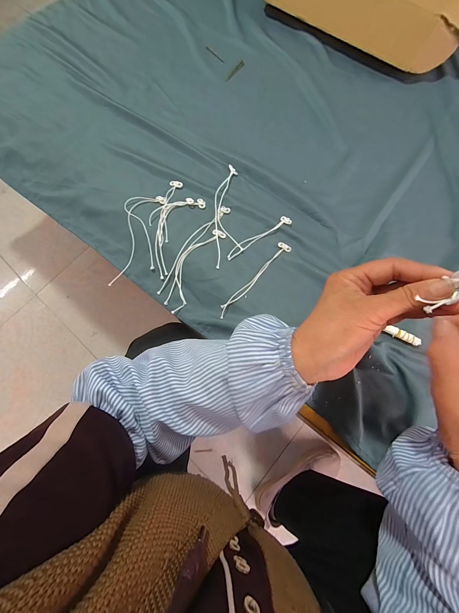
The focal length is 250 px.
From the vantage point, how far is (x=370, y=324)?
19.8cm

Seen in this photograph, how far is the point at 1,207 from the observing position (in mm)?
1090

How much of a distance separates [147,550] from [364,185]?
56.7 centimetres

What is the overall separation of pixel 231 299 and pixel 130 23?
0.782 meters

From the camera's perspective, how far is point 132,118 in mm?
531

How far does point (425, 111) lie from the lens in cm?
50.2

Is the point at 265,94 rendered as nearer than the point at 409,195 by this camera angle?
No

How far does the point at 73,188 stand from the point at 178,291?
30.0cm

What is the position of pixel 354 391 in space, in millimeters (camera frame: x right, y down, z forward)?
(167, 113, 338)

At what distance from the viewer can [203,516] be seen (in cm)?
24.2

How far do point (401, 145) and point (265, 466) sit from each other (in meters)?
0.867

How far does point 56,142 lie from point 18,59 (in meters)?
0.291

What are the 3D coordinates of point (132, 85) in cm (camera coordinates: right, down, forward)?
(-21.9, -49.5, 56.7)

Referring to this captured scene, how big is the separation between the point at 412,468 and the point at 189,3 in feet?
3.387

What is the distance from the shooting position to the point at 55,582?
0.126 metres

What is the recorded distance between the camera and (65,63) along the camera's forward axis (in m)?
0.588

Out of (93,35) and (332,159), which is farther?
(93,35)

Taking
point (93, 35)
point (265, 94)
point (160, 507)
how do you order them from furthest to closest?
point (93, 35) → point (265, 94) → point (160, 507)

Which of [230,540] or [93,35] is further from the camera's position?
[93,35]

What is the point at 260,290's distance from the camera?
39.8 centimetres

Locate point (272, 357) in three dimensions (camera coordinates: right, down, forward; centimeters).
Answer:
(3.7, 4.4, 21.6)

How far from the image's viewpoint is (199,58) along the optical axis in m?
0.585

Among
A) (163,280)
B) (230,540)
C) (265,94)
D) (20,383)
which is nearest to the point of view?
(230,540)
